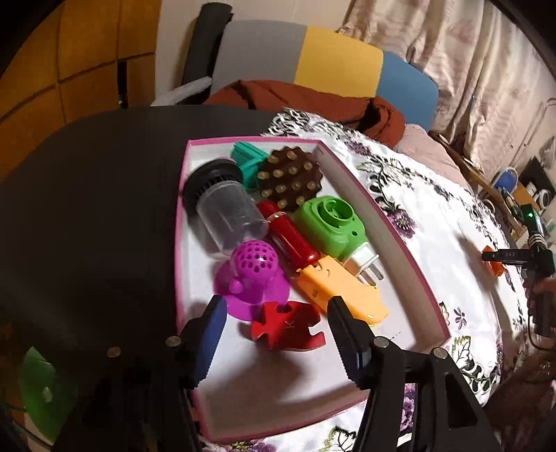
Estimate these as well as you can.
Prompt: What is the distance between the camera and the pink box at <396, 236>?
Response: approximately 0.185 metres

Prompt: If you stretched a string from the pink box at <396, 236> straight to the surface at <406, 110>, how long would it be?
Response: approximately 1.037 metres

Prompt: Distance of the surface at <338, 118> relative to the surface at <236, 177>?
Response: approximately 0.639 metres

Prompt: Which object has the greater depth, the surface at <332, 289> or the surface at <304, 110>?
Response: the surface at <304, 110>

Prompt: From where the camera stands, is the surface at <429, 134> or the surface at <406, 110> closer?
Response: the surface at <406, 110>

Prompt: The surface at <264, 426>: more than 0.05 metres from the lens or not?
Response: yes

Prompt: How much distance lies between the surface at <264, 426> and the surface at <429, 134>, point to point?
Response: approximately 1.591 metres

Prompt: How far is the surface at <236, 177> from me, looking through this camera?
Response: approximately 0.172 metres

